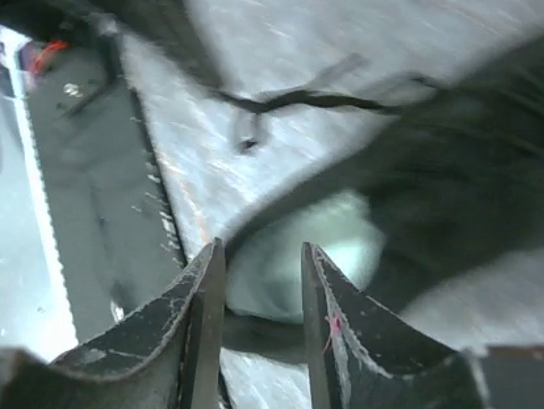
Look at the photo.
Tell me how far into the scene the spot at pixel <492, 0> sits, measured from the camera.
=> around 11.4 in
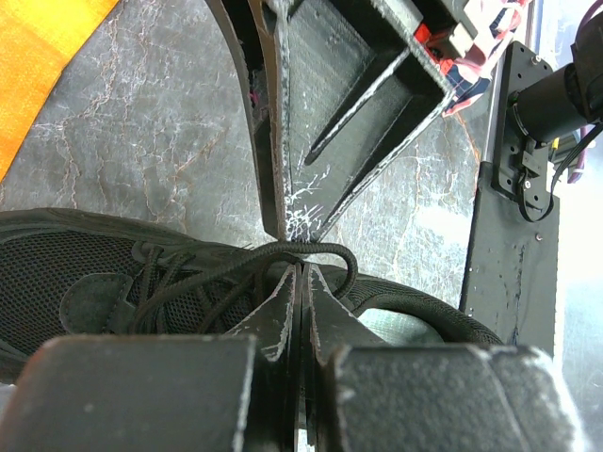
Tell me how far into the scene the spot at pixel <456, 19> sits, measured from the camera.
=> around 4.6 in
